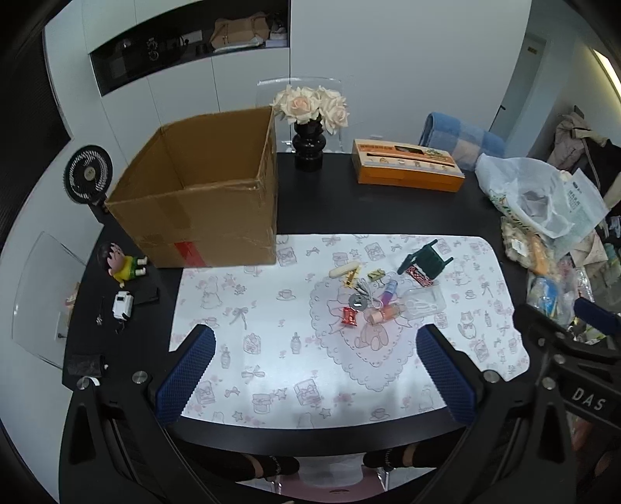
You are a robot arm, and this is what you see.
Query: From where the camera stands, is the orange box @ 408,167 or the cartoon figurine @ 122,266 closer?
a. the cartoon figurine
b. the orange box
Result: a.
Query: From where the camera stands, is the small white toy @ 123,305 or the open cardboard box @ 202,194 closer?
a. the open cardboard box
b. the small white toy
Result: a.
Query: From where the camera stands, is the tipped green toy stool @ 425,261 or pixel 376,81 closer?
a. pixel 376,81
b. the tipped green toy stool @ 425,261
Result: b.
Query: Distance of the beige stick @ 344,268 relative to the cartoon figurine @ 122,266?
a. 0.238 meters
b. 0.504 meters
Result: b.
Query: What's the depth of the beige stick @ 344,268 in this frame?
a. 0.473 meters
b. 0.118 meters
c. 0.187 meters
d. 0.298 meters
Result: a.
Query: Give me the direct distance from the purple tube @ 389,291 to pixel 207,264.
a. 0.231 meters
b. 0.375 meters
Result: b.
